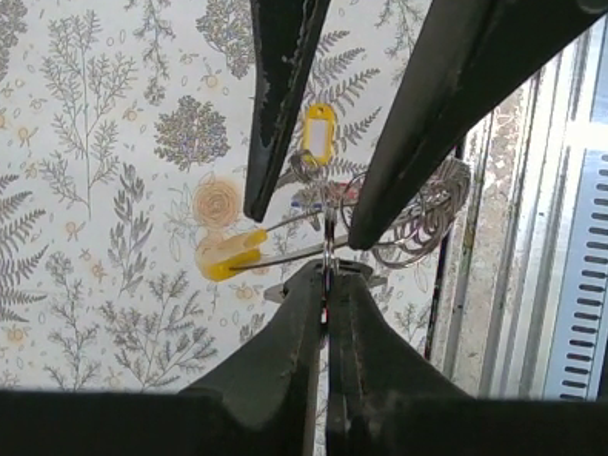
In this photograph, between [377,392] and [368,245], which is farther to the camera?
[368,245]

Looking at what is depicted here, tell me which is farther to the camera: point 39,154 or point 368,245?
point 39,154

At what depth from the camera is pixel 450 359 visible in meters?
0.47

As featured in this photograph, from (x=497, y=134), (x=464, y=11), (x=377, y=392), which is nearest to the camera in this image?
(x=377, y=392)

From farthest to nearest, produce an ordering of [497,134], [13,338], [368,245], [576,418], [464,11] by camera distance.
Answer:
[13,338] → [497,134] → [368,245] → [464,11] → [576,418]

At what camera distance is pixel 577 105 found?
1.417ft

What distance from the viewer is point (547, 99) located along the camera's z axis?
1.428 ft

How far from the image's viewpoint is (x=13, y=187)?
514mm

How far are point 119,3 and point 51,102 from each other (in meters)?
0.10

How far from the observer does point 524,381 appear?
1.506 feet

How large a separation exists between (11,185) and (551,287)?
1.466ft

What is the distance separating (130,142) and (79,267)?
0.11 m

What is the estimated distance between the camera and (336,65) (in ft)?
1.50

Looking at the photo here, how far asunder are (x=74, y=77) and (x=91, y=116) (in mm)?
34

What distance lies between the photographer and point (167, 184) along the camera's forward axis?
0.49 m

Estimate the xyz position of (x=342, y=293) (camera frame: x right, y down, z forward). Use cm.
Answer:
(0.8, 1.3, 12.2)

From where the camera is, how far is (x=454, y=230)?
45.7 cm

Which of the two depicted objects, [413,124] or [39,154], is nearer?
[413,124]

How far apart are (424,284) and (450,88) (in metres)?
0.38

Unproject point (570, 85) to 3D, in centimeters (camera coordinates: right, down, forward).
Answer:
(19.9, -10.6, 43.2)

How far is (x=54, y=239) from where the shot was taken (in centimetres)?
51.3

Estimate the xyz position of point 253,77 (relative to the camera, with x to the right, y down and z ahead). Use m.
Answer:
(-0.039, -0.118, 0.471)

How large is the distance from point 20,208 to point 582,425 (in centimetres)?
54.6
